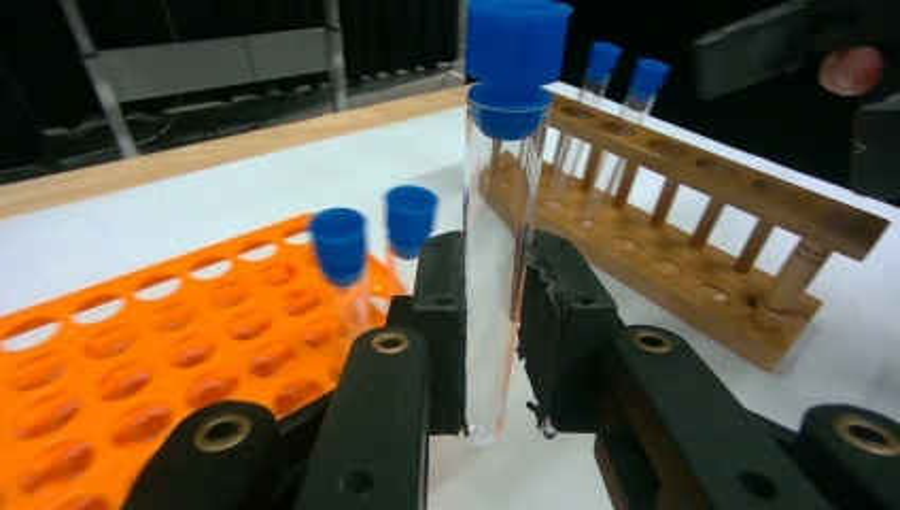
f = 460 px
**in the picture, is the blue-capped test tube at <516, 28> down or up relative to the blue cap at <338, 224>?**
up

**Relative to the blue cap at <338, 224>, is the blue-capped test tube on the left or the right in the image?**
right

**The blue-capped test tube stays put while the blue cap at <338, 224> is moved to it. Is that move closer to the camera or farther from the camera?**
closer

